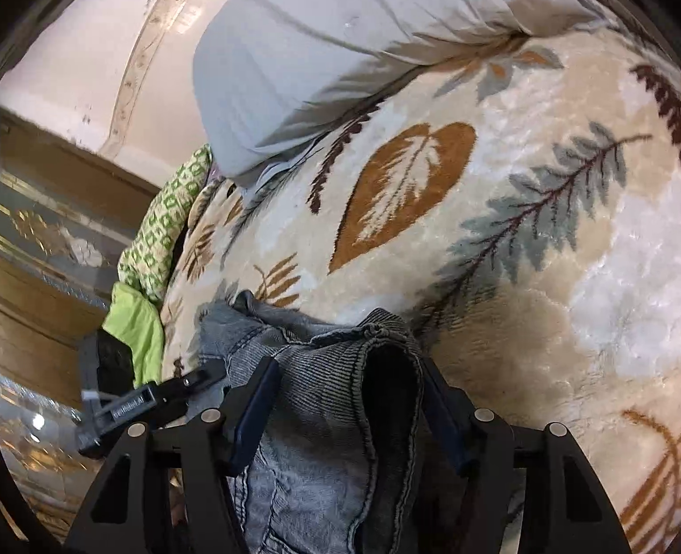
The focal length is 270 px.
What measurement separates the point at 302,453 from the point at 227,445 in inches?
2.39

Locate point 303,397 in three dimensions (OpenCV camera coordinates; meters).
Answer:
(-0.016, 0.051, 0.108)

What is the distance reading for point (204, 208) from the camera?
626 mm

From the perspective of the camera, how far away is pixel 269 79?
289 mm

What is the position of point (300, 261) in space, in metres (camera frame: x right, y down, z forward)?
(-0.042, -0.016, 0.278)

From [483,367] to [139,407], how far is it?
23.0 centimetres

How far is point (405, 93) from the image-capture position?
25.7cm

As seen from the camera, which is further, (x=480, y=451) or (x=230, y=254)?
(x=230, y=254)

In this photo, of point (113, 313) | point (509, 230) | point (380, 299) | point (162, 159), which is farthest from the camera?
point (162, 159)

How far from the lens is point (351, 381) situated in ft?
0.307

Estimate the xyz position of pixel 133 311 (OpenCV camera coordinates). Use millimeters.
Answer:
(-539, 80, 554)

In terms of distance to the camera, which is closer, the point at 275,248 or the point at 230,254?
the point at 275,248

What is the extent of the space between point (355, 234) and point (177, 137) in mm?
1027

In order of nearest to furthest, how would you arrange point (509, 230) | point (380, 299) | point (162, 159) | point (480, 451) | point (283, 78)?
point (480, 451)
point (509, 230)
point (380, 299)
point (283, 78)
point (162, 159)

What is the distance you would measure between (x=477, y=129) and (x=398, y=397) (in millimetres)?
208

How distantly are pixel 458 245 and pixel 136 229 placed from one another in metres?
1.214

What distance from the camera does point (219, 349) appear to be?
0.684ft

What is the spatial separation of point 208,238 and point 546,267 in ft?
1.955

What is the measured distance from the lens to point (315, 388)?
0.104m

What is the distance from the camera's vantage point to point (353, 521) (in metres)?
0.084

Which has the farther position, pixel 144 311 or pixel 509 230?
pixel 144 311

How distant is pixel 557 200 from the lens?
11.9 cm

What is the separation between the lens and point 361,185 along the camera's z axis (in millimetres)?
252
